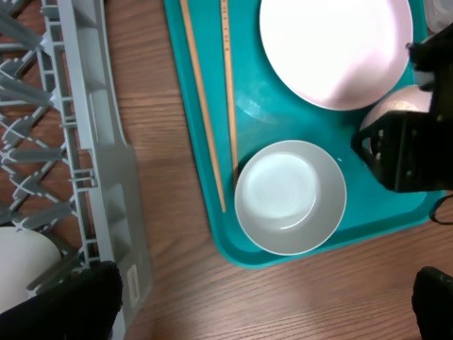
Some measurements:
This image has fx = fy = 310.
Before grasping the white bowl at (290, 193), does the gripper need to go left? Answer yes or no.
no
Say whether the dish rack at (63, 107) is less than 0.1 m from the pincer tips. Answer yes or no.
no
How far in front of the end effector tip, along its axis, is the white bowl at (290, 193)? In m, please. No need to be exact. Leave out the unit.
0.24
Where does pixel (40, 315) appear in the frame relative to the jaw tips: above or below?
below
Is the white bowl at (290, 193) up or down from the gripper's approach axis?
down
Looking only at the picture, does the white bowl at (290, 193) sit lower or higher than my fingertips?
higher
